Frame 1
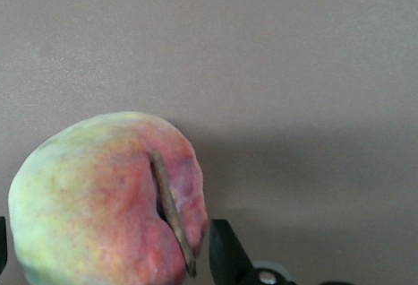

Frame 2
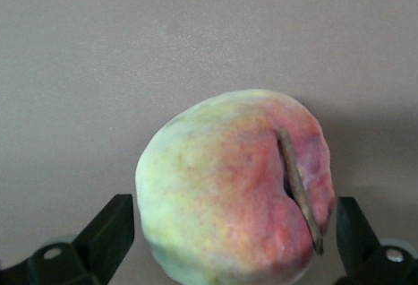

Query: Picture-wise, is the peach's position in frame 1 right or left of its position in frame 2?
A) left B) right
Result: A) left
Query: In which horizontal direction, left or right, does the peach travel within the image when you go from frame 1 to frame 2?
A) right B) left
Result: A) right
